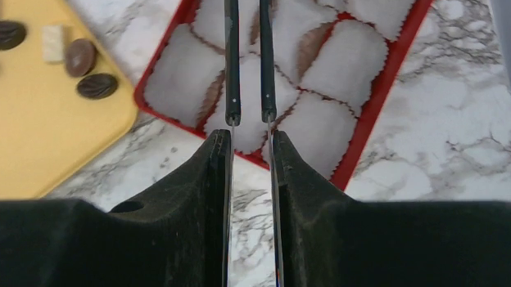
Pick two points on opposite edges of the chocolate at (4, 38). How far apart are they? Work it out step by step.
Actual size: about 2.7 cm
Endpoints: (4, 20), (4, 50)
Apparent size = 50 - 20 = 30 px
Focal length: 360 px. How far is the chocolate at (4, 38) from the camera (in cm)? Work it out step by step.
Depth = focal length * actual size / apparent size = 360 * 2.7 / 30 = 32.4 cm
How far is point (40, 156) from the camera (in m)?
0.332
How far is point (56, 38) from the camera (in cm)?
32.1
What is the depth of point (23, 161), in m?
0.330
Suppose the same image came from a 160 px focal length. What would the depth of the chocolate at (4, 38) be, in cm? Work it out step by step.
Depth = focal length * actual size / apparent size = 160 * 2.7 / 30 = 14.4 cm
